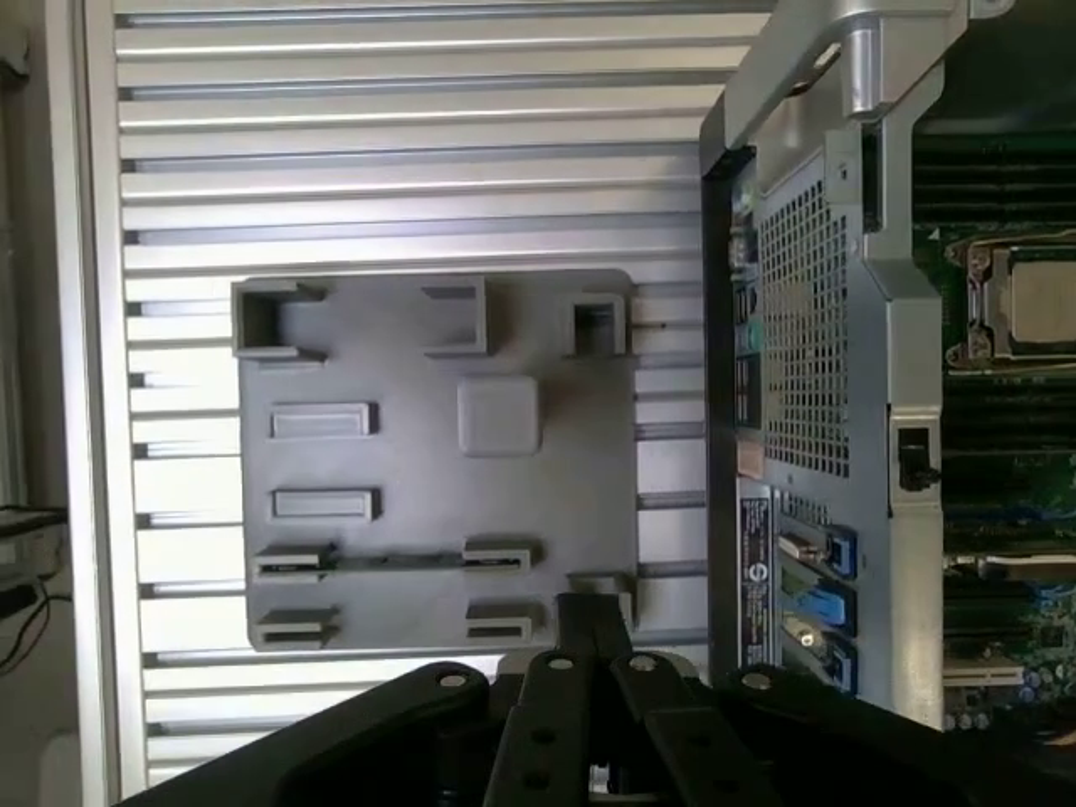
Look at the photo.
> In the real world, how wide is the grey fixture plate? [inches] Reply in plain English.
That'd be about 8.5 inches.
